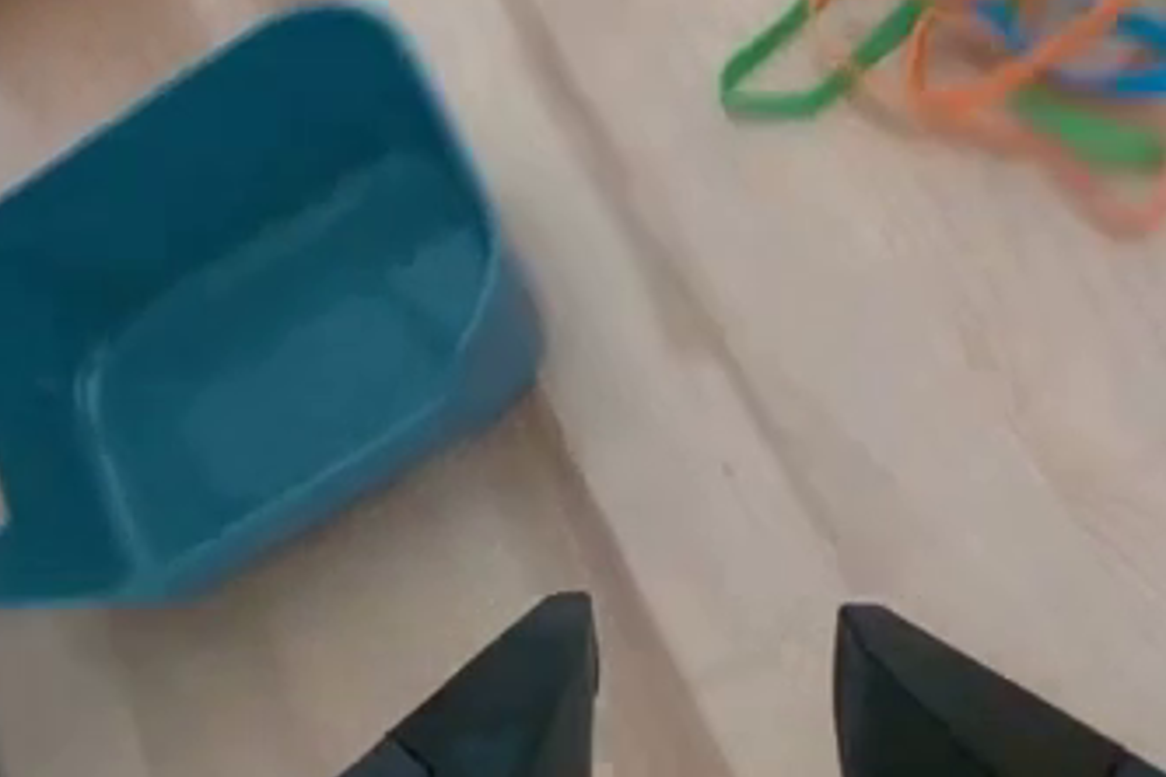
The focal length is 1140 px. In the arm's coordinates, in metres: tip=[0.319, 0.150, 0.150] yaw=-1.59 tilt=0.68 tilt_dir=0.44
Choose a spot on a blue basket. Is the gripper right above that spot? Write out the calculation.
Blue basket: at (194, 337)
Where the gripper would land: (899, 692)
Offset right in the image ~ -0.190 m
Offset up in the image ~ 0.100 m
Image right, in the arm's axes = (cos(yaw), sin(yaw)) = (cos(-1.59), sin(-1.59)) = (-0.019, -1.000)
Image up, in the arm's axes = (-sin(yaw), cos(yaw)) = (1.000, -0.019)
Move = offset right * image right + offset up * image up = -0.190 * (-0.019, -1.000) + 0.100 * (1.000, -0.019) = (0.104, 0.188) m
Goal = tip + move = (0.319, 0.150) + (0.104, 0.188) = (0.423, 0.338) m
Length of the move = sqrt(0.104**2 + 0.188**2) = 0.215 m
Lined up (within 0.02 m)? 0.215 >= 0.02, so no
